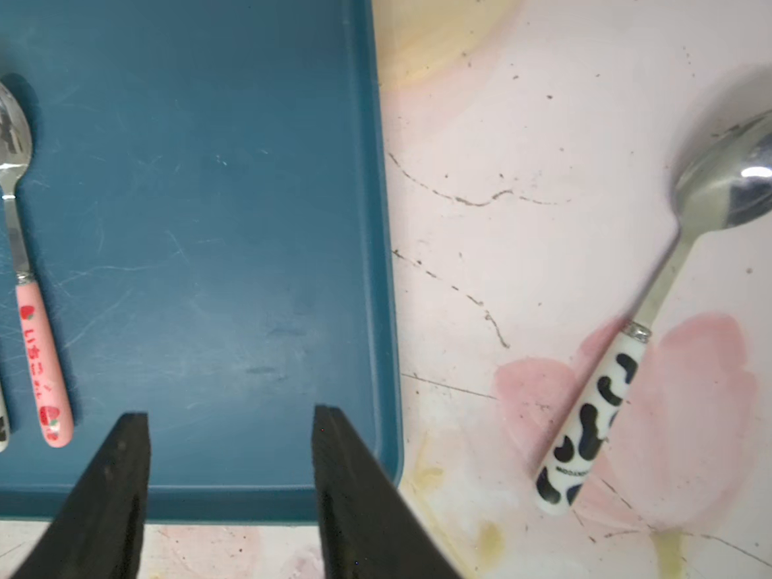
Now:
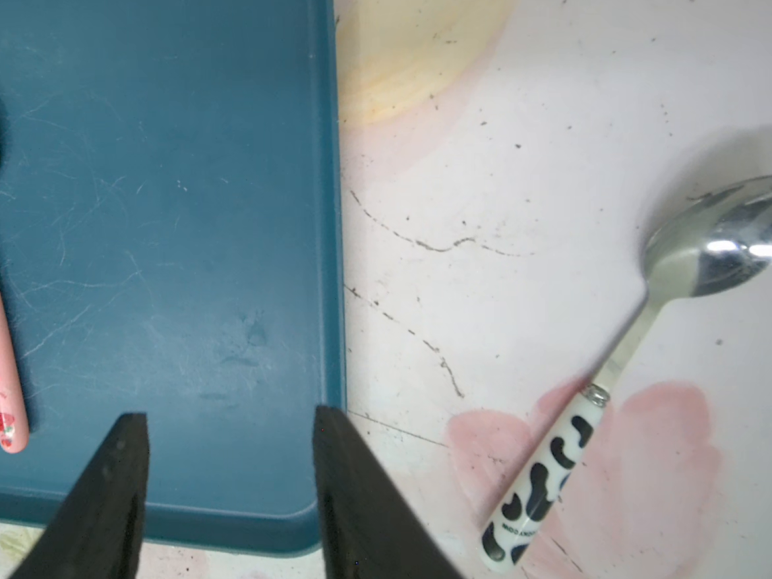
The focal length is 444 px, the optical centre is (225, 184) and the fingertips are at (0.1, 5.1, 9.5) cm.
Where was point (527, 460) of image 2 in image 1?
[575, 403]
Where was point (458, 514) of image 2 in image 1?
[509, 464]
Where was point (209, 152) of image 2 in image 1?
[248, 126]
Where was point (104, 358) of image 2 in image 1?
[148, 342]
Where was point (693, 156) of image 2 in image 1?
[715, 95]
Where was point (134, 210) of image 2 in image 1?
[172, 189]
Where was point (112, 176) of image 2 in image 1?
[149, 156]
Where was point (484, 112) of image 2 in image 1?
[515, 66]
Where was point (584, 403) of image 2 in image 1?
[627, 340]
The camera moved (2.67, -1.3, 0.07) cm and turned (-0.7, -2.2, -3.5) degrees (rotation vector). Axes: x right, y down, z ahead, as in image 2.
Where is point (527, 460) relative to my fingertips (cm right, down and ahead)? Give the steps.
In image 1: (575, 403)
Lens distortion: small
With the camera's turn undone = (575, 403) rotated by (0.7, 2.2, 3.5) degrees = (587, 425)
Parallax in x = 587 - 527 = 60 px
Pixels from centre = 587 - 225 = 362 px
Depth = (focal length * move right - pixels from centre * move ahead) / parallax = (444 * 2.67 - 362 * 0.07) / 60 = (1185.48 - 25.34) / 60 = 1160.14 / 60 = 19.3 cm
Right of the camera ≈ 13.2 cm
Down from the camera ≈ 11.3 cm
From the fingertips = (right, down, depth) - fingertips = (13.2, 11.3, 19.3) - (0.1, 5.1, 9.5) = (13.1, 6.2, 9.8) cm
Between the fingers? no
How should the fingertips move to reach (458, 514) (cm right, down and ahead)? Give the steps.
In image 1: (509, 464)
Lens distortion: small
With the camera's turn undone = (509, 464) rotated by (0.7, 2.2, 3.5) degrees = (513, 481)
Parallax in x = 513 - 458 = 55 px
Pixels from centre = 513 - 225 = 288 px
Depth = (focal length * move right - pixels from centre * move ahead) / parallax = (444 * 2.67 - 288 * 0.07) / 55 = (1185.48 - 20.16) / 55 = 1165.32 / 55 = 21.2 cm
Right of the camera ≈ 11.1 cm
Down from the camera ≈ 14.7 cm
From the fingertips = (right, down, depth) - fingertips = (11.1, 14.7, 21.2) - (0.1, 5.1, 9.5) = (11.0, 9.6, 11.7) cm
Between the fingers? no
